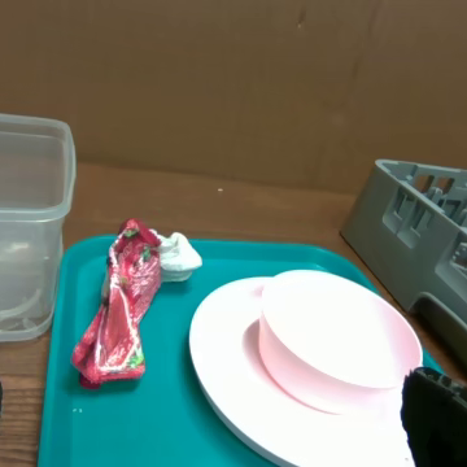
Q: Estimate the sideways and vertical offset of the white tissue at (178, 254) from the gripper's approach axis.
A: left: 2.2 cm, then down: 10.6 cm
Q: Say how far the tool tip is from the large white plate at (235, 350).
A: 23.4 cm
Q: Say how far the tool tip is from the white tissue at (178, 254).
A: 27.6 cm
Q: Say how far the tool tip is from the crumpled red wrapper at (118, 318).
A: 21.5 cm
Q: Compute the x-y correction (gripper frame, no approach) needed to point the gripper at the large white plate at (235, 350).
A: right: 2.5 cm, then down: 14.8 cm
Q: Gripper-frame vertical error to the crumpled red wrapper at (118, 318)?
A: down: 11.3 cm
